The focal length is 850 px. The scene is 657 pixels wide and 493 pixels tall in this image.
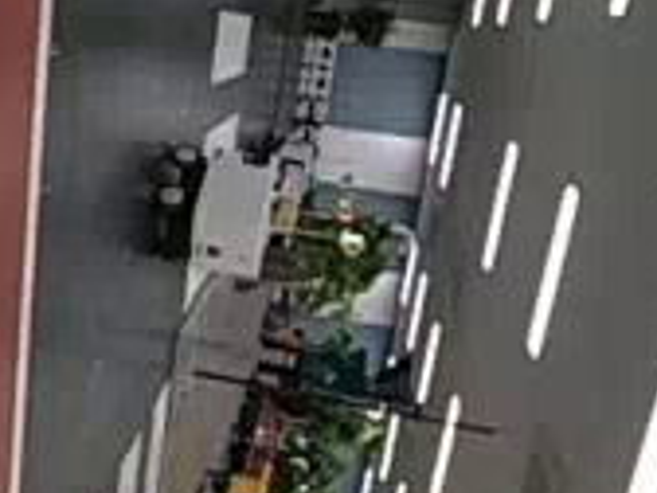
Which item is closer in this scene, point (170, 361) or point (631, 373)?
point (631, 373)

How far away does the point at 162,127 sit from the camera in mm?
5010

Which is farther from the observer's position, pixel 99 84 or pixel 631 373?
pixel 631 373

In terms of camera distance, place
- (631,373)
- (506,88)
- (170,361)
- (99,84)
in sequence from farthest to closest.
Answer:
1. (506,88)
2. (170,361)
3. (631,373)
4. (99,84)

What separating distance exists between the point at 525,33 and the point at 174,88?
511.3 cm

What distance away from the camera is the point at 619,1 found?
19.747 ft

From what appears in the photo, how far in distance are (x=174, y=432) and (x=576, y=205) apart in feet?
11.74

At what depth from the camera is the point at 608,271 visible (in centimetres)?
549.3

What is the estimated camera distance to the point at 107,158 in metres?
3.94

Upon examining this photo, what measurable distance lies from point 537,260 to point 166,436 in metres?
3.28

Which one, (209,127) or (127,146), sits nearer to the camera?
(127,146)

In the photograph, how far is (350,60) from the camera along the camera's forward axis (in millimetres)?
14455

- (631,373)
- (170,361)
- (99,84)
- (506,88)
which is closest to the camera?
(99,84)

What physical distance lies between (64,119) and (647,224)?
3239mm

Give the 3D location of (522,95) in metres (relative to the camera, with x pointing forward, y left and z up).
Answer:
(8.890, -1.836, 1.481)

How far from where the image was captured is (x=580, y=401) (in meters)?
5.56

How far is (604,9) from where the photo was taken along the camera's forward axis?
21.358 ft

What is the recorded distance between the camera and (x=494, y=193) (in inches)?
364.97

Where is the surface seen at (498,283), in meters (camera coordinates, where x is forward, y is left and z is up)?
(8.388, -1.531, -0.352)

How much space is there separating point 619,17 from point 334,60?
28.661 ft

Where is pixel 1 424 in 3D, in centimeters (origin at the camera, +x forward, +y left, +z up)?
(302.3, 122.8, -67.4)

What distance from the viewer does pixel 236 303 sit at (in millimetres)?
9085

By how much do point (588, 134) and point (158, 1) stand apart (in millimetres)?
3313
